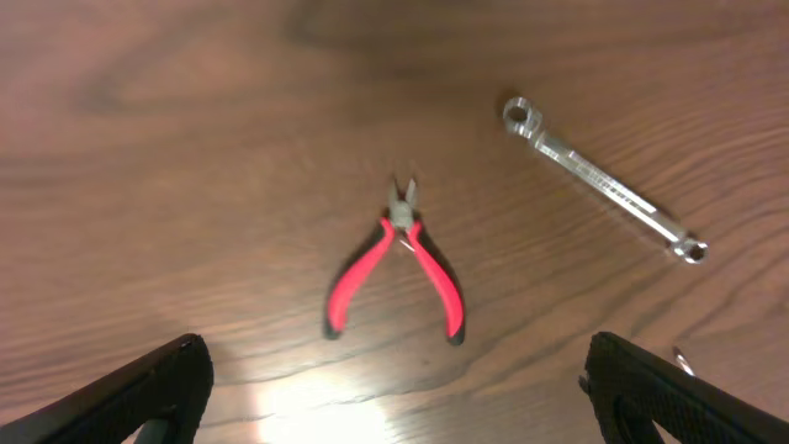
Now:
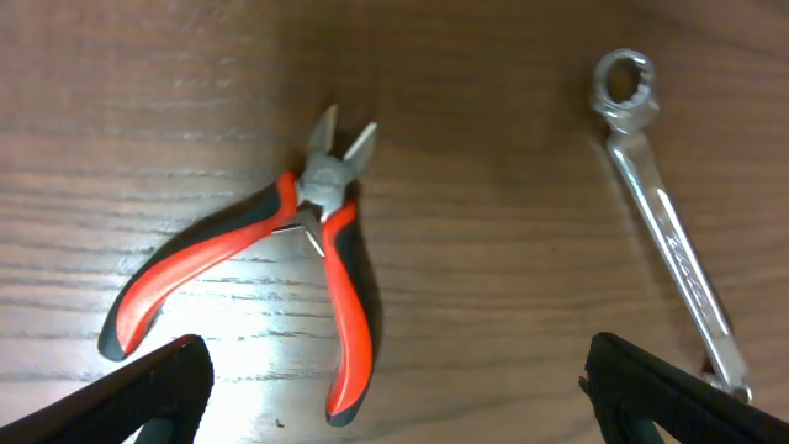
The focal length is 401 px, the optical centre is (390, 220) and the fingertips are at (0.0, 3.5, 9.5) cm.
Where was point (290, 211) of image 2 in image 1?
[391, 234]
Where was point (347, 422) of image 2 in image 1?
[461, 342]
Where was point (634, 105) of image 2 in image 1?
[529, 120]
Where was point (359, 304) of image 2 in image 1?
[441, 270]
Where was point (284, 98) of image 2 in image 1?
[369, 186]
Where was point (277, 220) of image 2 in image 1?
[388, 240]
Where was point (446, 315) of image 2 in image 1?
[491, 263]
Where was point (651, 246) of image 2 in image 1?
[586, 184]
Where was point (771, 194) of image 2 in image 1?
[639, 130]
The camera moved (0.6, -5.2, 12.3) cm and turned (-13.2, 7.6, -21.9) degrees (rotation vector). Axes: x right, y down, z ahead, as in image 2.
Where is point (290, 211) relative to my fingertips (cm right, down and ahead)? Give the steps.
Match in image 1: (391, 234)
Lens distortion: small
Without the rotation = (391, 234) rotated by (13.2, -7.6, 21.9) degrees = (351, 131)
Disparity in y = 131 - 211 = -80 px
Pixels from centre = 131 - 220 = -89 px
Depth = (focal length * move down - pixels from centre * move ahead) / disparity = (401 * (-5.2) - (-89) * 12.3) / (-80) = (-2085.2 - (-1094.7)) / (-80) = -990.5 / (-80) = 12.4 cm
Right of the camera = (x - centre x) * depth / focal length = (290 - 390) * 12.4 / 401 = -3.1 cm
Down from the camera = (y - centre y) * depth / focal length = (211 - 220) * 12.4 / 401 = -0.3 cm
From the fingertips = (right, down, depth) - fingertips = (-3.1, -0.3, 12.4) - (0.0, 3.5, 9.5) = (-3.1, -3.8, 2.9) cm
Between the fingers? no
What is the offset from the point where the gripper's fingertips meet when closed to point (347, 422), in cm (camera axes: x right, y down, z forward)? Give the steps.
Match in image 1: (461, 342)
Lens distortion: small
Without the rotation = (461, 342) rotated by (13.2, -7.6, 21.9) degrees = (375, 254)
Disparity in y = 254 - 422 = -168 px
Pixels from centre = 254 - 220 = 34 px
Depth = (focal length * move down - pixels from centre * move ahead) / disparity = (401 * (-5.2) - 34 * 12.3) / (-168) = (-2085.2 - 418.2) / (-168) = -2503.4 / (-168) = 14.9 cm
Right of the camera = (x - centre x) * depth / focal length = (347 - 390) * 14.9 / 401 = -1.6 cm
Down from the camera = (y - centre y) * depth / focal length = (422 - 220) * 14.9 / 401 = 7.5 cm
From the fingertips = (right, down, depth) - fingertips = (-1.6, 7.5, 14.9) - (0.0, 3.5, 9.5) = (-1.6, 4.0, 5.4) cm
Between the fingers? no
